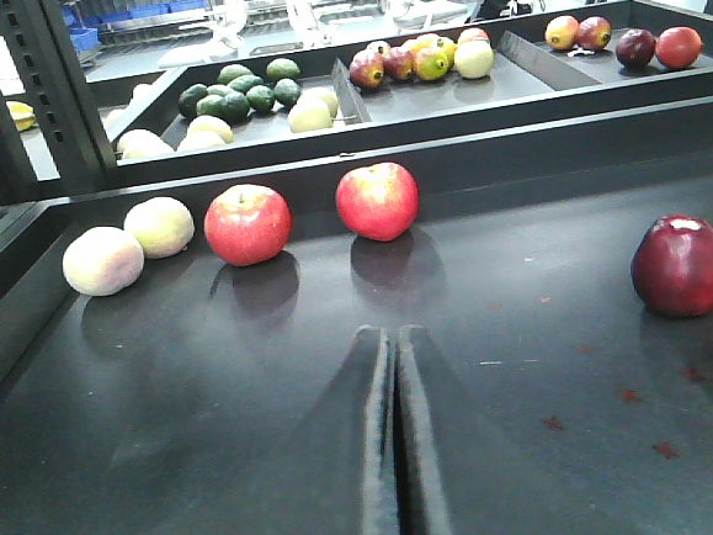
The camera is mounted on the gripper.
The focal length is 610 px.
> Is it the neighbour apple seen at (680, 44) or the dark apple seen at (680, 270) that's farther from the camera?
The neighbour apple.
> What's the depth to the bright apple seen at (248, 220), in meters? No need to be exact.
Approximately 0.69 m.
> What's the bright apple seen at (248, 220)'s width, in meters? No need to be exact.
Approximately 0.10 m.
> How far are the neighbour apple seen at (680, 44) and the dark apple seen at (680, 270) from each other, in meters? No need to be exact.
Approximately 0.83 m.
